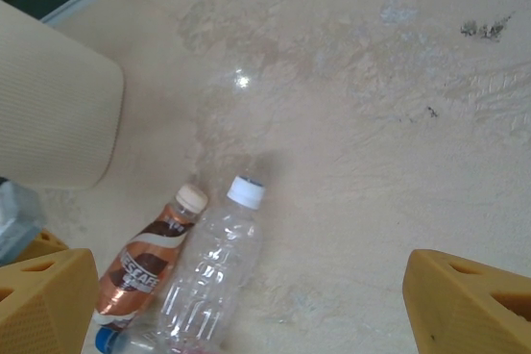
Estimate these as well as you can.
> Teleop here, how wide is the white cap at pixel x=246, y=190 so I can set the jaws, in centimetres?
around 2.9 centimetres
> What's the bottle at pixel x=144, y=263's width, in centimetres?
around 5.3 centimetres
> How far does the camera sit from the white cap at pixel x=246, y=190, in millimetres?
around 335 millimetres
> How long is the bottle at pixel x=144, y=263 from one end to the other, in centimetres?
around 16.7 centimetres
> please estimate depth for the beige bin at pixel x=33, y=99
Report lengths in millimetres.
around 435 millimetres
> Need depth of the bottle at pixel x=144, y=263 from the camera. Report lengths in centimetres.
around 38.0 centimetres
